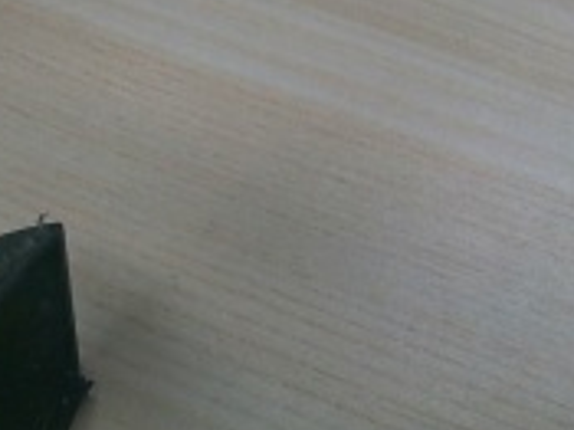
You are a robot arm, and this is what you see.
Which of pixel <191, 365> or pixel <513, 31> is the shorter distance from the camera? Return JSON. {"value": "pixel <191, 365>"}
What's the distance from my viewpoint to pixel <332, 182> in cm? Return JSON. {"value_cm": 11.2}
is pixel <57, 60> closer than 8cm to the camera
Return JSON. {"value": false}
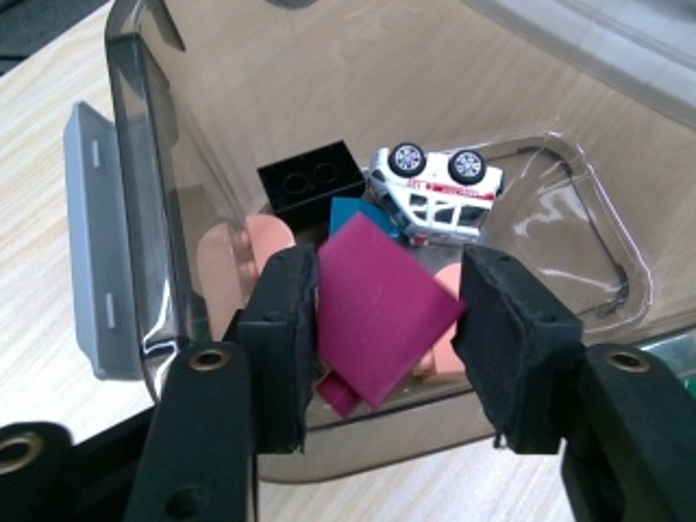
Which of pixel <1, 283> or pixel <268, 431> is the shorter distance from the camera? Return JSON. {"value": "pixel <268, 431>"}
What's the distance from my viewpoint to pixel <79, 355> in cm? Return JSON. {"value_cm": 23.2}
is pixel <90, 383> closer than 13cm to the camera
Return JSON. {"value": false}
